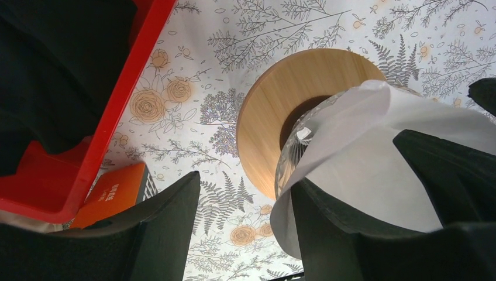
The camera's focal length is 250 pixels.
[request] How far must the end effector move forward until its tips are level with the red tray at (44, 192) in mm? Leave out the unit.
[reply] 39
[request] The red tray, left or right of the fingertips, and how much in mm? Leave out the unit. Use signs: + is right.
[reply] -202
